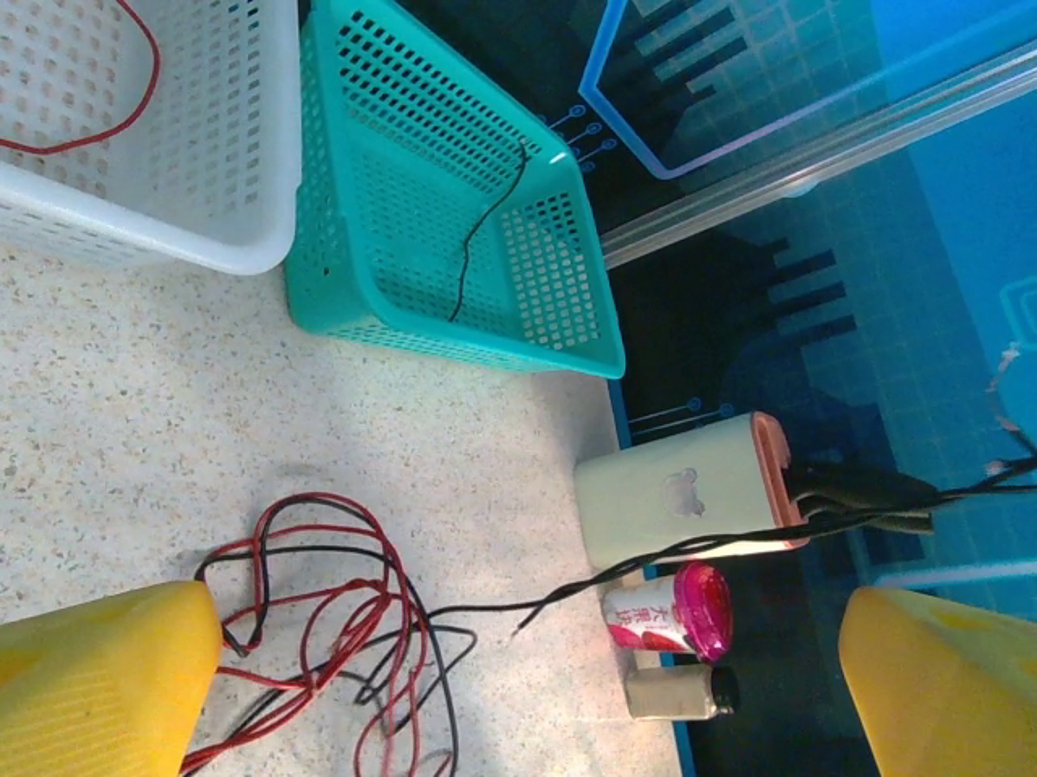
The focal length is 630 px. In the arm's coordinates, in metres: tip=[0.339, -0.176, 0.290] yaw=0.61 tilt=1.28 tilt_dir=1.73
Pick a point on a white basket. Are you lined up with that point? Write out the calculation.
White basket: pixel (196, 185)
Spot straight below the gripper: left of the picture
Error right in the picture ≈ 0.000 m
Error up in the picture ≈ 0.236 m
Picture right, in the arm's axes = (cos(yaw), sin(yaw)) = (cos(0.61), sin(0.61)) = (0.820, 0.573)
Picture up, in the arm's axes = (-sin(yaw), cos(yaw)) = (-0.573, 0.820)
Move = error right · picture right + error up · picture up = 0.000 · (0.820, 0.573) + 0.236 · (-0.573, 0.820) = (-0.135, 0.194) m
Target = tip + move = (0.339, -0.176) + (-0.135, 0.194) = (0.204, 0.018) m
Length of the move = √((-0.135)² + 0.194²) = 0.236 m
Lined up (within 0.02 m)? 0.236 ≥ 0.02, so no
